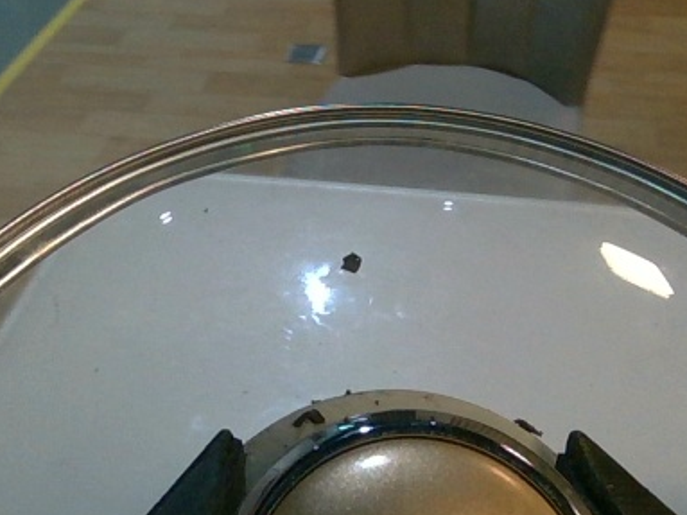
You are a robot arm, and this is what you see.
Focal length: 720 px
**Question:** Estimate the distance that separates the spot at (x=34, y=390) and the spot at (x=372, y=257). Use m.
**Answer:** Around 0.272 m, point to point.

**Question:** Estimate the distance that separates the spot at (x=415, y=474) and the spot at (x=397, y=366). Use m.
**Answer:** Around 0.421 m, point to point.

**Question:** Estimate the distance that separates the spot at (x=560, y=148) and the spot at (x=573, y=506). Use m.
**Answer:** Around 0.101 m, point to point.

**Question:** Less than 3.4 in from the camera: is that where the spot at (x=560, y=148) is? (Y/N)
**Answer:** N

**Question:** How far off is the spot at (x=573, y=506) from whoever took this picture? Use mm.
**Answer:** Around 80 mm.

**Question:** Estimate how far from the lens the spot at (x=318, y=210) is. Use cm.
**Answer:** Estimated at 63.2 cm.

